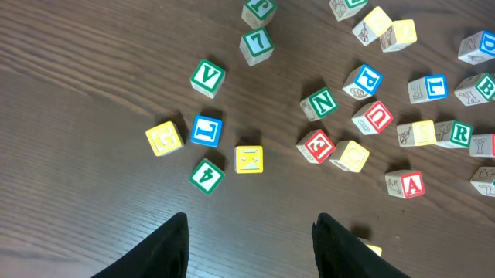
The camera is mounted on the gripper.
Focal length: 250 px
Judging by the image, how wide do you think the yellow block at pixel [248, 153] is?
Somewhere near 30 millimeters.
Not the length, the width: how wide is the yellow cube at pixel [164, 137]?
roughly 32 millimeters
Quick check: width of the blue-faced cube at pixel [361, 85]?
It's about 39 millimeters across.
